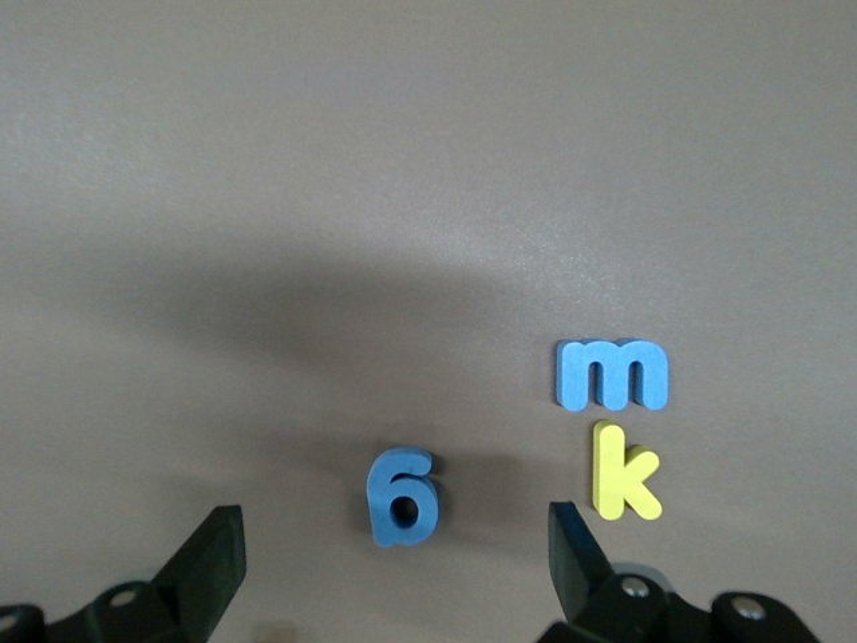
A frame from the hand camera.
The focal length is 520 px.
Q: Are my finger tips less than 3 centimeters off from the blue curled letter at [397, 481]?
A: Yes
